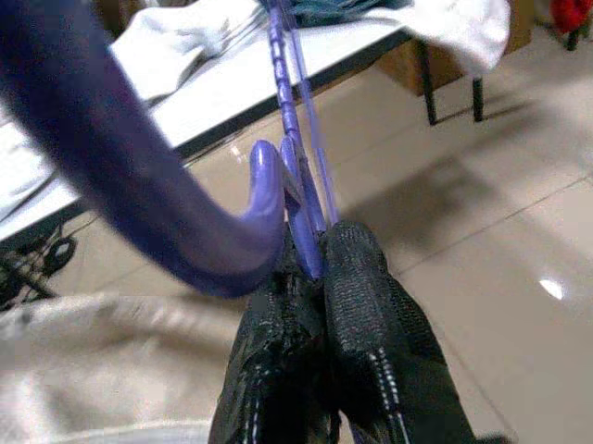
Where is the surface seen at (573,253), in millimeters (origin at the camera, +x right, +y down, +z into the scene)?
(625, 82, 846)

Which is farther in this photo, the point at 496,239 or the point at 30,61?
the point at 496,239

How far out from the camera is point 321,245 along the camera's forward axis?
7.9cm

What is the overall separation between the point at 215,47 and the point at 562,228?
86.4 centimetres

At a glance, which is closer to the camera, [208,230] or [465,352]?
[208,230]

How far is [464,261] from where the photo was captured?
0.878 metres

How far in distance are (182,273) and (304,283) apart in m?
0.022

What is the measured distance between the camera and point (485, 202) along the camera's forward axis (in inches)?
38.24

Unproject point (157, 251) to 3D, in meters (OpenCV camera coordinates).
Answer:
(-0.020, 0.005, 0.053)

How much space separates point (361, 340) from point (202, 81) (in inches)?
21.46

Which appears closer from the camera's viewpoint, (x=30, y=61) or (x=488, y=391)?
(x=30, y=61)

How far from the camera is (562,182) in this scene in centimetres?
96.3

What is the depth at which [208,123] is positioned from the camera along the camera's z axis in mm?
457

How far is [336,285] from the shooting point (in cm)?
6.6

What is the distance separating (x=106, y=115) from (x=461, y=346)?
2.855 feet

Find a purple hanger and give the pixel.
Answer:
(140, 185)

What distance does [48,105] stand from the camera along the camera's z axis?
33 mm

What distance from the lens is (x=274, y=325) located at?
0.196 feet
